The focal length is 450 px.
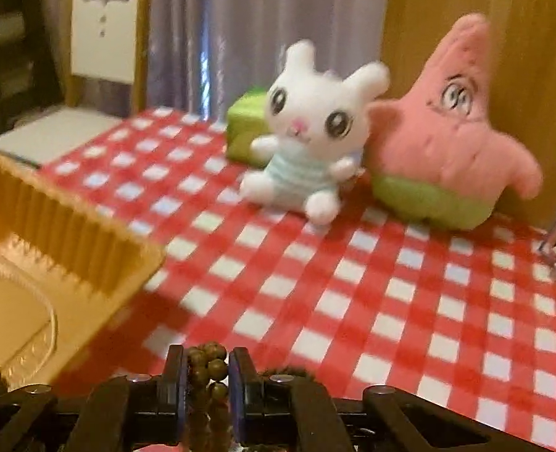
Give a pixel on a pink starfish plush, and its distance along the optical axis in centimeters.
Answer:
(450, 135), 46.3 centimeters

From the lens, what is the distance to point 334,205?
19.35 inches

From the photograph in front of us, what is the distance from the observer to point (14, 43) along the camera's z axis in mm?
1883

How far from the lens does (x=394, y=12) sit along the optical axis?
528 mm

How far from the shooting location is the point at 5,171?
0.38m

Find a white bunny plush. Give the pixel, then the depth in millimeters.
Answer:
[308,135], 479 millimeters

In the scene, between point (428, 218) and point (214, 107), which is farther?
point (214, 107)

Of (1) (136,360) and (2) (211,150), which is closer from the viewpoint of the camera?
(1) (136,360)

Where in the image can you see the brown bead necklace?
(209, 407)

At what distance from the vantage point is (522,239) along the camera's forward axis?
0.54 m

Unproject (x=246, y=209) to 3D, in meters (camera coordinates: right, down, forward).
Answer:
(-0.036, -0.019, 0.532)

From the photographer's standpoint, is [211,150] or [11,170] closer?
[11,170]

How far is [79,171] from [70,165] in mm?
26

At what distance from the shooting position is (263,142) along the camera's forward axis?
52.5 centimetres

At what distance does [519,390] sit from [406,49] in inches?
16.30

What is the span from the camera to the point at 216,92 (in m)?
1.69

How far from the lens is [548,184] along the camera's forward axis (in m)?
0.54

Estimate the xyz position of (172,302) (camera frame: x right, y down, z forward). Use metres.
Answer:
(-0.094, 0.069, 0.403)

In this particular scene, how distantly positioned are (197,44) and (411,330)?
1485 millimetres

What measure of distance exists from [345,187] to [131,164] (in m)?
0.28
